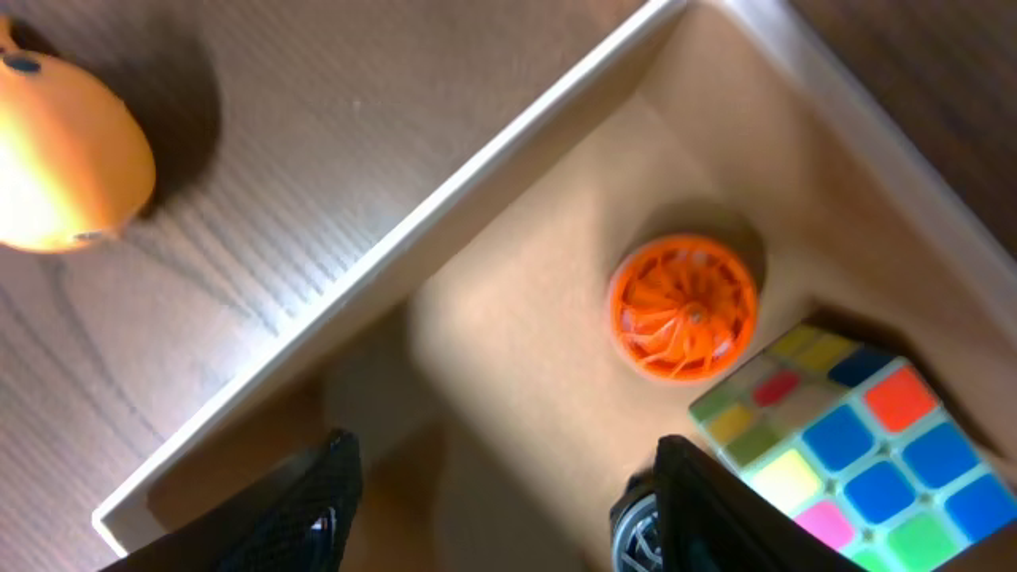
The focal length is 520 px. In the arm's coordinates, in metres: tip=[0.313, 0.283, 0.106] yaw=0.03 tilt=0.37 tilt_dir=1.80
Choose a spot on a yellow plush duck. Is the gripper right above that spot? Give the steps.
Yellow plush duck: pixel (75, 151)
Spot straight below the gripper: (527, 353)
Gap right in the picture ≈ -0.145 m
Gap up in the picture ≈ 0.072 m
Picture right, in the arm's axes = (cos(yaw), sin(yaw)) = (cos(0.03), sin(0.03)) = (1.000, 0.030)
Picture up, in the arm's axes = (-sin(yaw), cos(yaw)) = (-0.030, 1.000)
Move = gap right · picture right + gap up · picture up = -0.145 · (1.000, 0.030) + 0.072 · (-0.030, 1.000) = (-0.147, 0.068) m
Target = tip + move = (0.313, 0.283) + (-0.147, 0.068) = (0.166, 0.351) m
Length of the move = √((-0.147)² + 0.068²) = 0.162 m
Lined up (within 0.02 m)? 0.162 ≥ 0.02, so no
